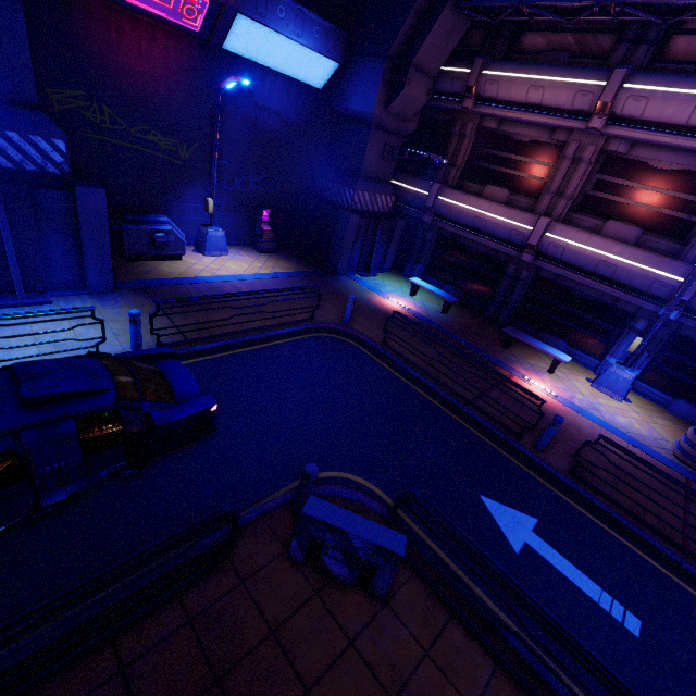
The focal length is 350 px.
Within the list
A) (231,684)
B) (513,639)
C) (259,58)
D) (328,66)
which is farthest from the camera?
(328,66)

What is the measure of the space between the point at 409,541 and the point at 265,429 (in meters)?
3.52

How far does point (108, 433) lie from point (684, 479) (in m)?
13.1

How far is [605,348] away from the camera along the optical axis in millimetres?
13742

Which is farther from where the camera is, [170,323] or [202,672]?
[170,323]

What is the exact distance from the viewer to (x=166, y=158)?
41.0ft

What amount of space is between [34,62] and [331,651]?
1491cm

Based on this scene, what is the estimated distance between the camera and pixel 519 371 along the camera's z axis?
481 inches

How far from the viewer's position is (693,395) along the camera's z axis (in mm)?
12219

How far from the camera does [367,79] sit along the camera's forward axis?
44.3 ft

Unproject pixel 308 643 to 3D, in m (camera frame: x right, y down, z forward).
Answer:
(-0.48, 3.59, 4.23)

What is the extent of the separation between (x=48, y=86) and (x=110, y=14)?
8.79 ft

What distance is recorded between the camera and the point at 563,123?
12.5 m

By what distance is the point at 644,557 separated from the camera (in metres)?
6.88

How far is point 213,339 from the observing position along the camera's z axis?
9.22 m

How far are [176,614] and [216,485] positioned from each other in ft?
6.44

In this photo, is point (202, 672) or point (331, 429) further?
point (331, 429)

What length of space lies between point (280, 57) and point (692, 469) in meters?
18.9

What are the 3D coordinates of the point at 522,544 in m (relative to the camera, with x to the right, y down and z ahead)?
(3.22, 3.63, 6.43)

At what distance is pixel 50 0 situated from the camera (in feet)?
29.5

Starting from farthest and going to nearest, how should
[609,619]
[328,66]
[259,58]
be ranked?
[328,66] > [259,58] > [609,619]

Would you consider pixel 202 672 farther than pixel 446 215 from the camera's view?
No

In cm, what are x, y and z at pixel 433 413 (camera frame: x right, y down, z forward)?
(225, 174, 919)
